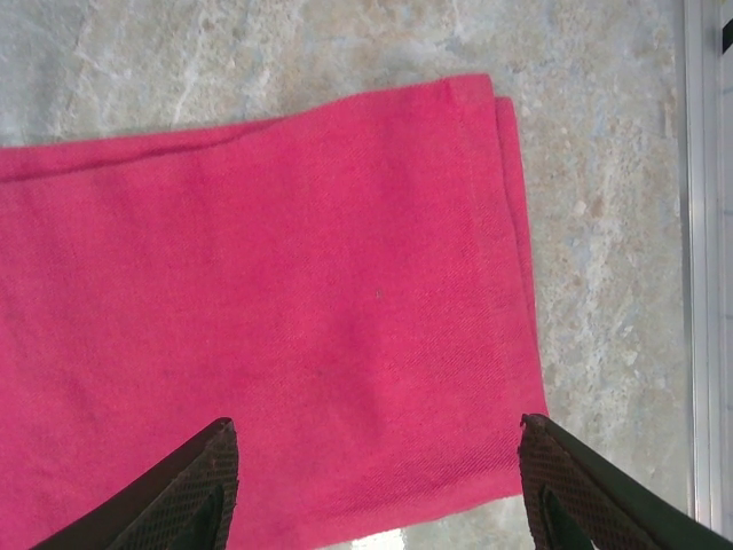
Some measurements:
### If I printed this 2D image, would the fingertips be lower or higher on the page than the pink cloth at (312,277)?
Lower.

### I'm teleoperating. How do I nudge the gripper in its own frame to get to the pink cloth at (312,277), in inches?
Left by 1.2 inches, down by 0.8 inches, forward by 4.8 inches.

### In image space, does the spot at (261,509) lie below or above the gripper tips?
Below.

